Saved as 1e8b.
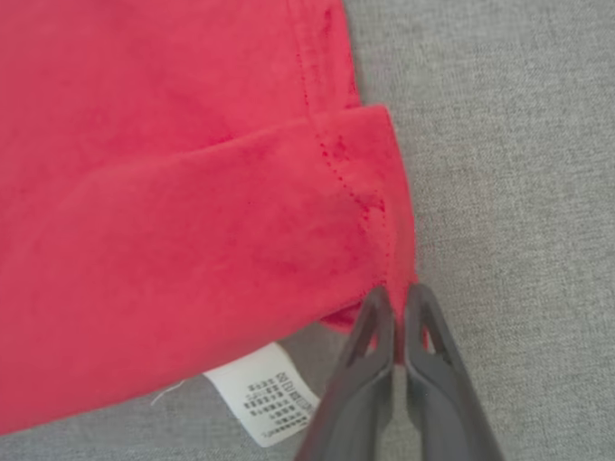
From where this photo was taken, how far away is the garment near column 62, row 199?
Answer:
approx. 18.5 centimeters
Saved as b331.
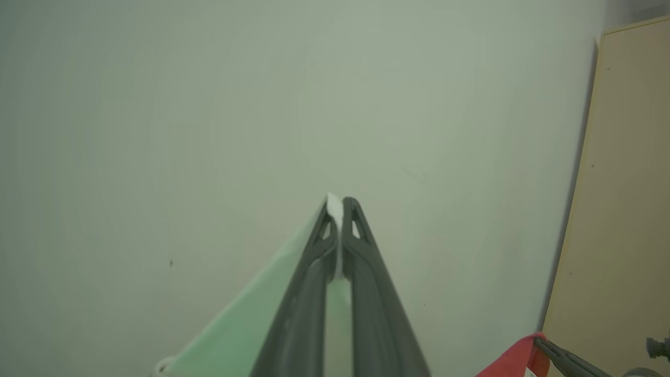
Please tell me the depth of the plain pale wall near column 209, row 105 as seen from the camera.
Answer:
approx. 34.2 centimeters
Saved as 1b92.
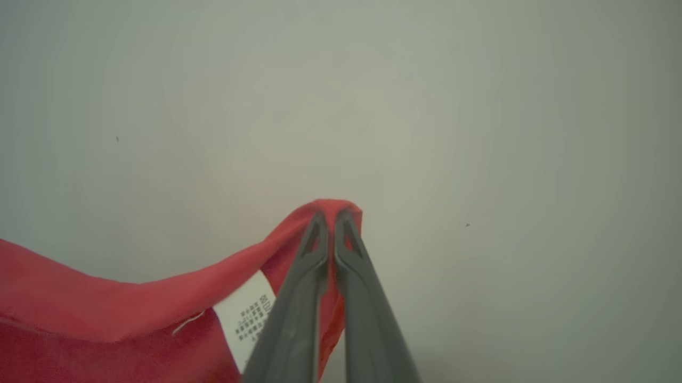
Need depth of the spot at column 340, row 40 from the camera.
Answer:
approx. 45.1 centimeters
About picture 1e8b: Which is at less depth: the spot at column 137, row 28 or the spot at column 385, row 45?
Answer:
the spot at column 385, row 45
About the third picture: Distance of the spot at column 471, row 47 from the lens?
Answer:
approx. 41.5 centimeters
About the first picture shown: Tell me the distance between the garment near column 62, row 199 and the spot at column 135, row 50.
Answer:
approx. 6.2 centimeters
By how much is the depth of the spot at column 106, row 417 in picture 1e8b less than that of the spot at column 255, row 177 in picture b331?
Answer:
21.9 centimeters
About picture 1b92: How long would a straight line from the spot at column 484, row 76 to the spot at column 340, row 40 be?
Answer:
approx. 25.4 centimeters
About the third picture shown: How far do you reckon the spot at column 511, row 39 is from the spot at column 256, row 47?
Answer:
approx. 43.7 centimeters
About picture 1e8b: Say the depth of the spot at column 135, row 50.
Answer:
approx. 19.2 centimeters
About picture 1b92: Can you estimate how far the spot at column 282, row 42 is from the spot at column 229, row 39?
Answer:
approx. 10.1 centimeters
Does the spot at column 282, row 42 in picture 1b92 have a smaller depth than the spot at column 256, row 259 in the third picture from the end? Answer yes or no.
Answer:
no
